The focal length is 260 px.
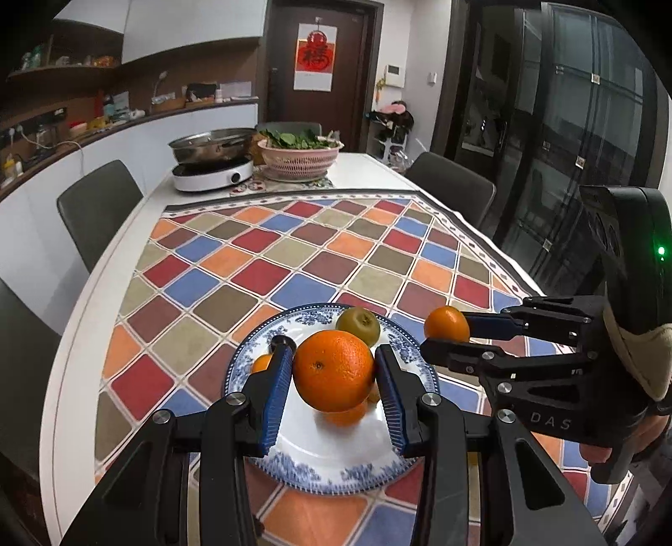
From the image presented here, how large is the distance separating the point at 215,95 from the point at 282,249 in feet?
5.892

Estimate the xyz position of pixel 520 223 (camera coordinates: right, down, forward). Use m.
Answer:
(1.088, -0.362, 1.181)

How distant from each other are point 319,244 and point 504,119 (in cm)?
157.1

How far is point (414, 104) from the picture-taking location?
1.687 metres

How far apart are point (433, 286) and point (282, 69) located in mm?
2223

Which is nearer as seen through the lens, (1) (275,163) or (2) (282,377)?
(2) (282,377)

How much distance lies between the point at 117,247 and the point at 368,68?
2.280m

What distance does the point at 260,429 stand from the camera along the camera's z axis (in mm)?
67

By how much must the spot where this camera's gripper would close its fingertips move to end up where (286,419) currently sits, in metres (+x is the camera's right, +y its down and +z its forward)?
(-0.043, 0.090, 0.085)

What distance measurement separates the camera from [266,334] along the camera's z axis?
0.279 meters

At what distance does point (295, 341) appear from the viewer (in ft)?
0.930

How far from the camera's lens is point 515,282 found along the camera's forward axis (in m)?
0.426

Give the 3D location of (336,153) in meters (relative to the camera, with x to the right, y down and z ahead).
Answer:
(0.008, -0.366, 0.649)

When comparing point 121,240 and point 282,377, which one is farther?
point 121,240

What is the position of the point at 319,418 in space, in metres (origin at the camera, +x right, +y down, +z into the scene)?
(-0.013, 0.125, 0.221)

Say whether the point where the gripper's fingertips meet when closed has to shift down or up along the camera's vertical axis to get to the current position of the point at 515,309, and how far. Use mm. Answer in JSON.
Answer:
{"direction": "up", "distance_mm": 19}

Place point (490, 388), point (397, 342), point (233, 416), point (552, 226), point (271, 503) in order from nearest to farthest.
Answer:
point (233, 416) → point (490, 388) → point (271, 503) → point (397, 342) → point (552, 226)

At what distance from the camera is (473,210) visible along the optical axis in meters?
0.645

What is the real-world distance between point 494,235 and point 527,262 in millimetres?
283

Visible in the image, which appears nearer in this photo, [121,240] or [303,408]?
[303,408]

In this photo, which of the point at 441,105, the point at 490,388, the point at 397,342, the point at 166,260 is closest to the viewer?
the point at 490,388

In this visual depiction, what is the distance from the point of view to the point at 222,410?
7.0 centimetres

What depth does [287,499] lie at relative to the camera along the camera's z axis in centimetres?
16.0

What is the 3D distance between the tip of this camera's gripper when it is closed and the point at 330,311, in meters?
0.183

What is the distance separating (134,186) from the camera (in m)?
0.659

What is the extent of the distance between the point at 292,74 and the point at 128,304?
2.233m

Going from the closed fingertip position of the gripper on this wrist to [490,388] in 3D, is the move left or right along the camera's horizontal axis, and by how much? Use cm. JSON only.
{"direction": "right", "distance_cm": 7.2}
